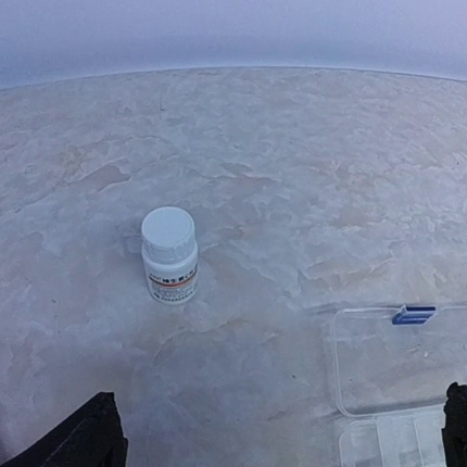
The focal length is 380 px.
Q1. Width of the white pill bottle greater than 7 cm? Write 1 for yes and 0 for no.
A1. 0

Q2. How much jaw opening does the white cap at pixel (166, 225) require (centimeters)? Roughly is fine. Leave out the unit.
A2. 3

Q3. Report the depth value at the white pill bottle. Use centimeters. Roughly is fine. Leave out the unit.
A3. 19

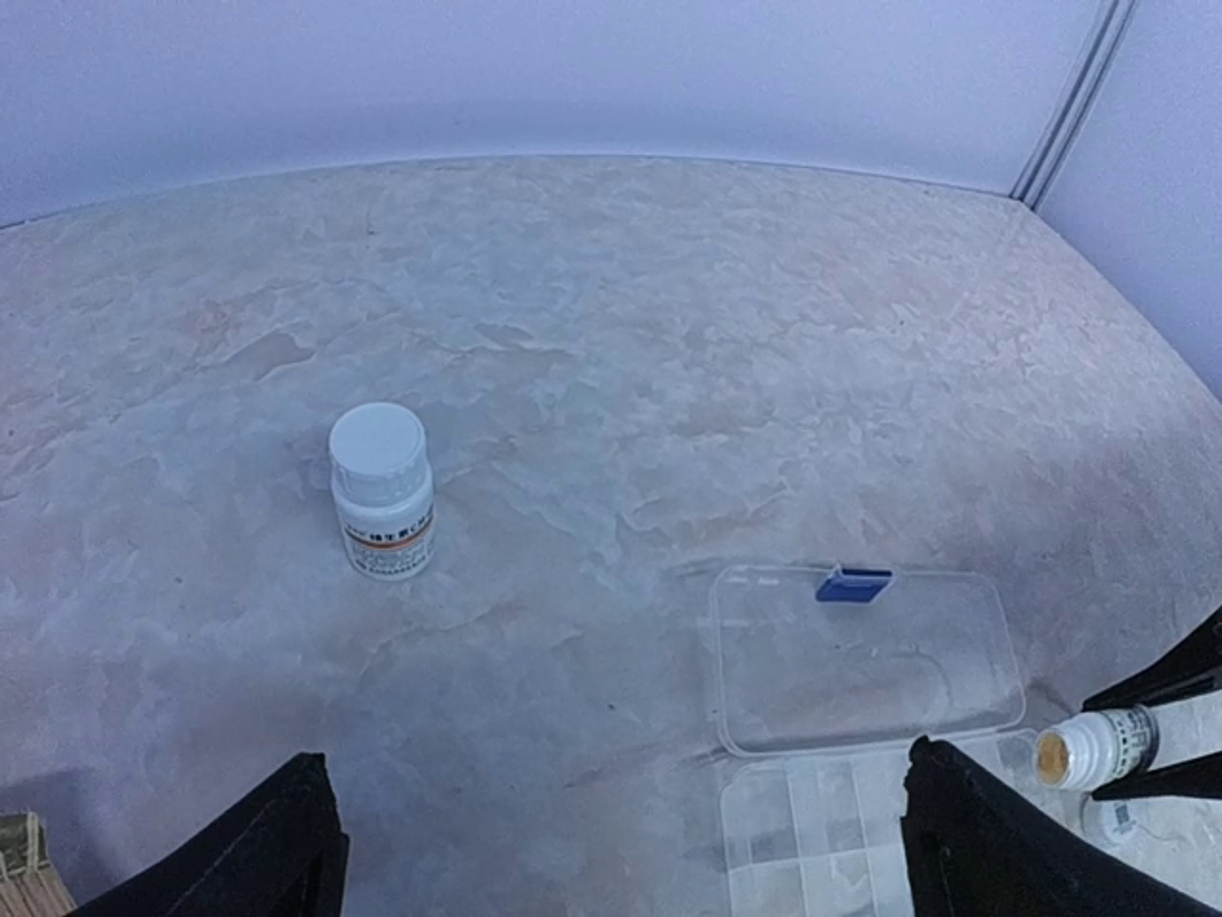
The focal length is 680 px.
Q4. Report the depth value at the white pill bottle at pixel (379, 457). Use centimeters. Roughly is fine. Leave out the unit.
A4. 19

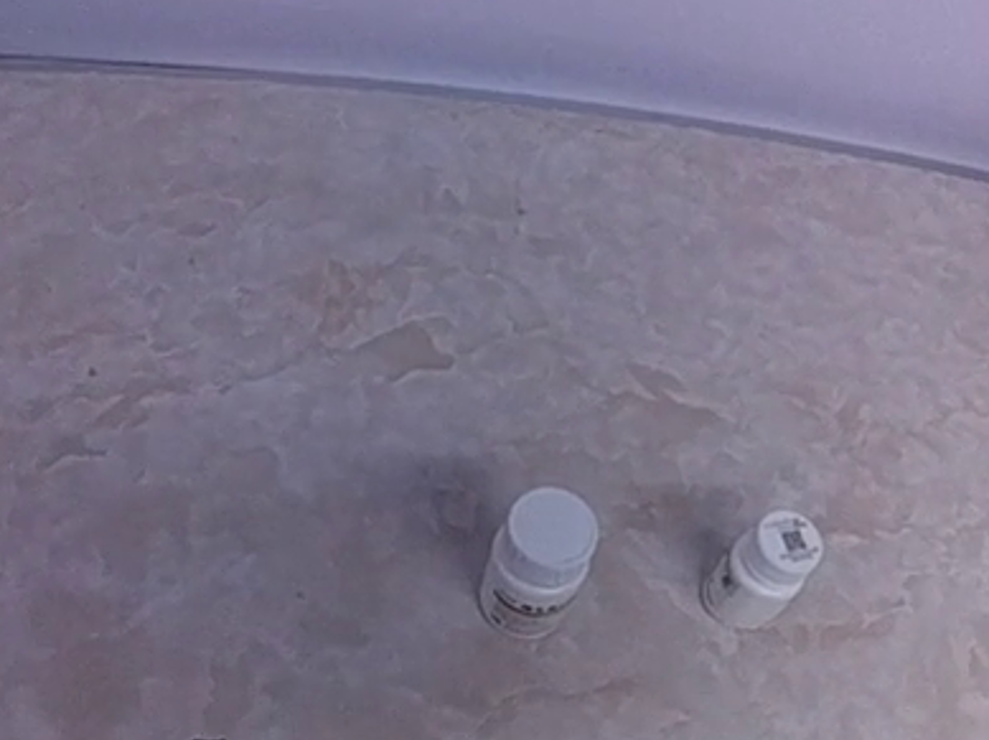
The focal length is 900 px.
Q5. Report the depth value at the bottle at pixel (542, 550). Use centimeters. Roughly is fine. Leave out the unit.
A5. 27

